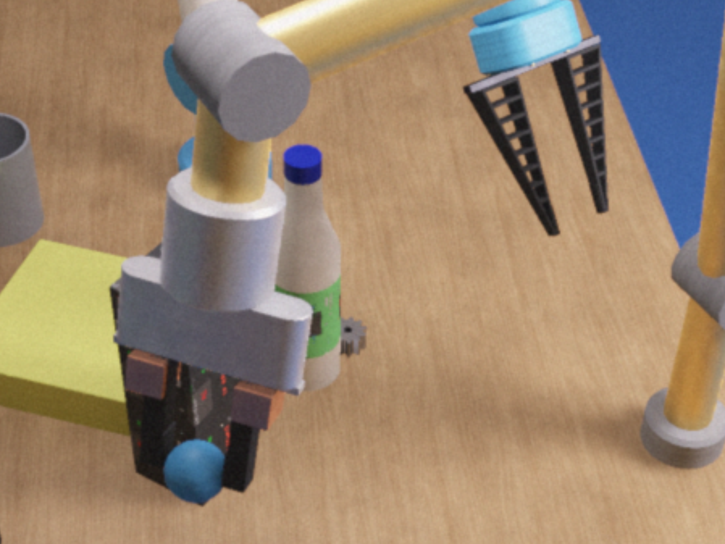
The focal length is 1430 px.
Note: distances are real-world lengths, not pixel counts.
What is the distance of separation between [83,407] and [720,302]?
52.5 cm

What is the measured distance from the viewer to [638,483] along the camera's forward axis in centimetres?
117.4

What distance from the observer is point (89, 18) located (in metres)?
1.692

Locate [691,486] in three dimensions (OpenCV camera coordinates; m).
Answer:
(0.273, 0.178, 1.172)

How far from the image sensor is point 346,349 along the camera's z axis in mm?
1277

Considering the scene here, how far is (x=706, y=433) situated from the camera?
1.170 m

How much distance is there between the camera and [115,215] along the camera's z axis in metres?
1.424

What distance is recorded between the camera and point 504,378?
1.263 m

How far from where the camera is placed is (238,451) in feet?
2.889

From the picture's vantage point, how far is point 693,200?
9.012 ft

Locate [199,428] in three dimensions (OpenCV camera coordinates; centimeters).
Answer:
(-12.4, 11.9, 109.2)

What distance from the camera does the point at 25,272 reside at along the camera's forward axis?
1.294 m

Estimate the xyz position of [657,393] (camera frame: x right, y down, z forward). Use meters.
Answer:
(0.251, 0.103, 1.204)
